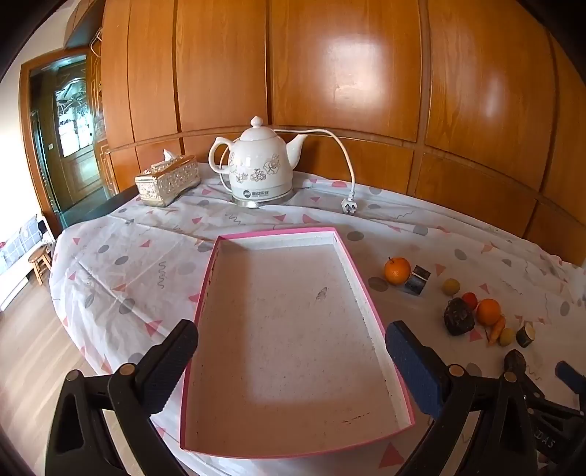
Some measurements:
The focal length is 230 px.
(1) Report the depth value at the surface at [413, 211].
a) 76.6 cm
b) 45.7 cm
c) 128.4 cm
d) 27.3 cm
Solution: b)
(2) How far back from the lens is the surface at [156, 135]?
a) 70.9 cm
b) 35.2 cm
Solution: a)
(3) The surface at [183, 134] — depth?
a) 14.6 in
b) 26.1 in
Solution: b)
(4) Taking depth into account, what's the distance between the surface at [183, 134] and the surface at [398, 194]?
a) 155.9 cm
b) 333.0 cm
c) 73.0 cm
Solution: c)
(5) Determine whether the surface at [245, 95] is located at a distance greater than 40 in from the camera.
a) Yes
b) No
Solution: b)
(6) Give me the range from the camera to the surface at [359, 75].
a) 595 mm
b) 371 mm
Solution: b)
